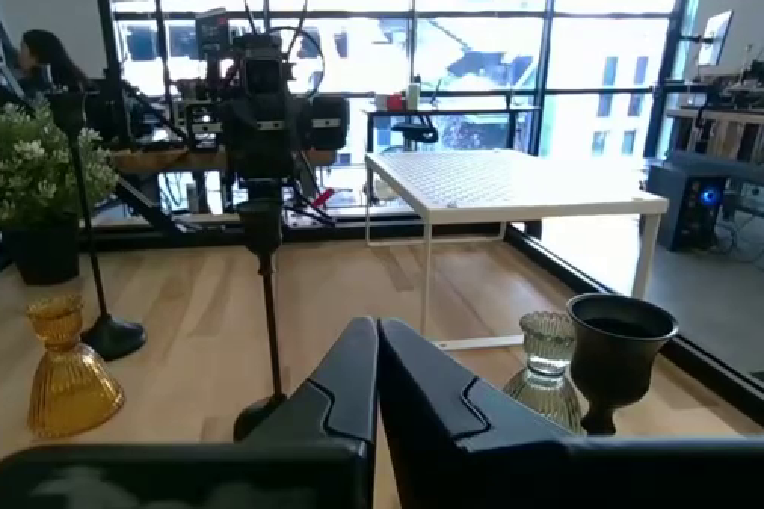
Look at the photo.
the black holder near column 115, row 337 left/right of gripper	Left.
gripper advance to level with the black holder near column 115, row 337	30.9 cm.
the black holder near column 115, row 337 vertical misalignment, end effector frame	17.4 cm down.
